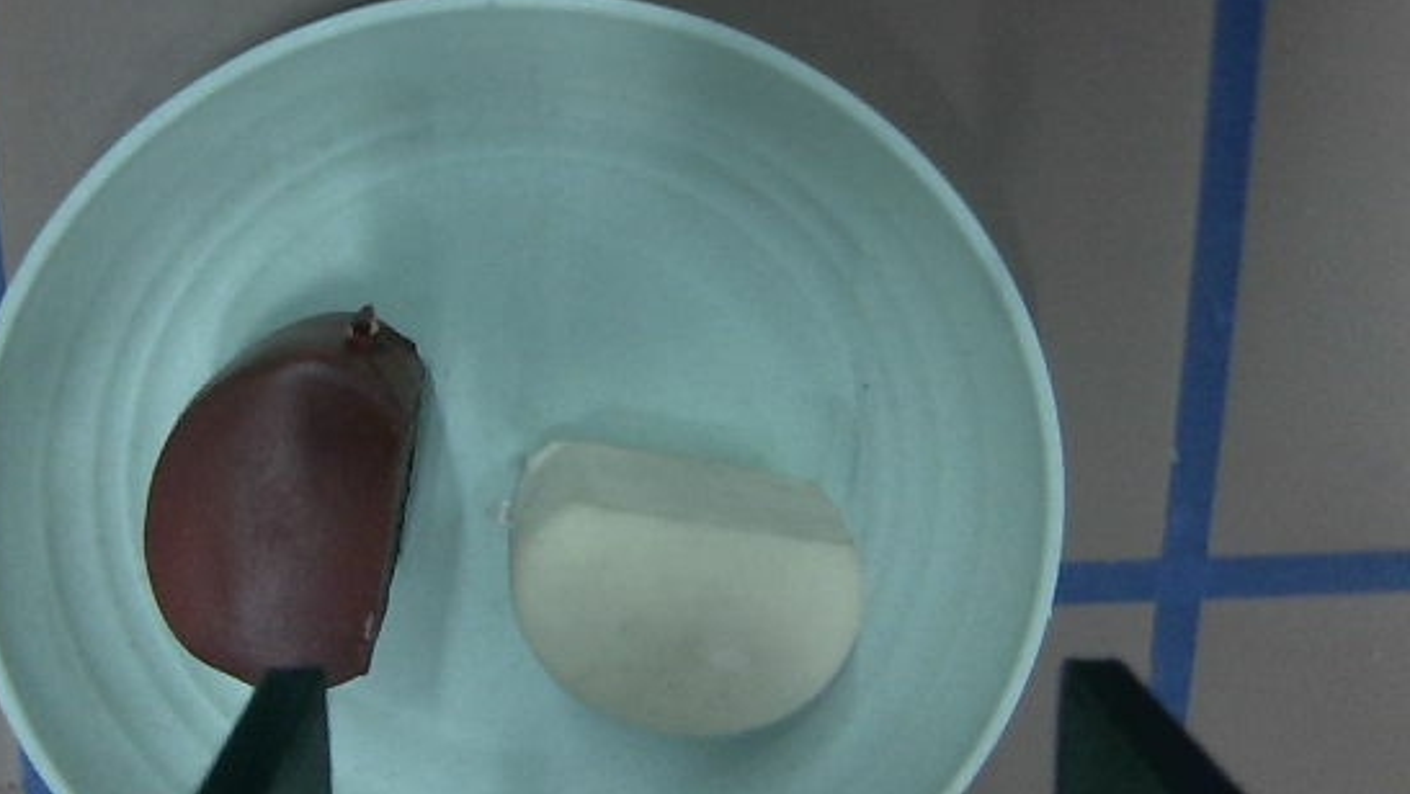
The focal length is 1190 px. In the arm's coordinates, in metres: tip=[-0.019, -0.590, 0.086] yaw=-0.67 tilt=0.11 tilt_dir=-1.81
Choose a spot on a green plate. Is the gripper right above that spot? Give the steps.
Green plate: pixel (640, 233)
Spot straight below the gripper: (654, 557)
Error right in the picture ≈ 0.001 m
Error up in the picture ≈ 0.049 m
Picture right, in the arm's axes = (cos(yaw), sin(yaw)) = (cos(-0.67), sin(-0.67)) = (0.784, -0.621)
Picture up, in the arm's axes = (-sin(yaw), cos(yaw)) = (0.621, 0.784)
Move = error right · picture right + error up · picture up = 0.001 · (0.784, -0.621) + 0.049 · (0.621, 0.784) = (0.031, 0.038) m
Target = tip + move = (-0.019, -0.590) + (0.031, 0.038) = (0.012, -0.552) m
Distance to move = √(0.031² + 0.038²) = 0.049 m
Lined up (within 0.02 m)? 0.049 ≥ 0.02, so no
